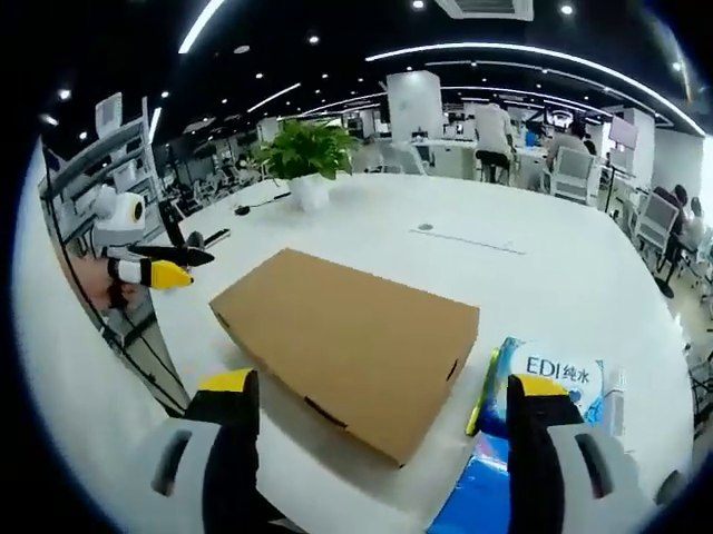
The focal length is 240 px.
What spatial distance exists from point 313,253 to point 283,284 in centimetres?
25.8

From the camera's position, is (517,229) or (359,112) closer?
(517,229)

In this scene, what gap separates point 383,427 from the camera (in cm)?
12.9

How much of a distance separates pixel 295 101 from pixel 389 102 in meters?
2.55

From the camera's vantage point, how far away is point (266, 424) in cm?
20.9

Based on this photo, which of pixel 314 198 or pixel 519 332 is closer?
pixel 519 332

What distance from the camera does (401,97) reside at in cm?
439.5

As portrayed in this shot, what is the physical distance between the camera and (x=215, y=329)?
13.49 inches

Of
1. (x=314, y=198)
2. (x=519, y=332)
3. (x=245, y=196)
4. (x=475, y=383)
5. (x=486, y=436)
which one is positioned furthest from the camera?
(x=245, y=196)

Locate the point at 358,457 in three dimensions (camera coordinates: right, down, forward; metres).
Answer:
(-0.016, 0.184, 0.178)

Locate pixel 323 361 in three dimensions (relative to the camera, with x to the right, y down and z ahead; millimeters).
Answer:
(-42, 73, 180)

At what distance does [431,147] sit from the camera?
288.9 centimetres

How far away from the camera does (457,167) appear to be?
110.78 inches

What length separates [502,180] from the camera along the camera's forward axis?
2384 millimetres

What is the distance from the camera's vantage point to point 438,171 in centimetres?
303.2

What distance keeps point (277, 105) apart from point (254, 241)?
6.33 metres

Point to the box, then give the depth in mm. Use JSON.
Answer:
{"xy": [344, 333], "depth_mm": 202}

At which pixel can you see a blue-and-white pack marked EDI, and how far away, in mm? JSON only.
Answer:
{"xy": [546, 362], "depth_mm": 167}

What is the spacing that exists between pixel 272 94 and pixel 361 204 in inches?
224.29
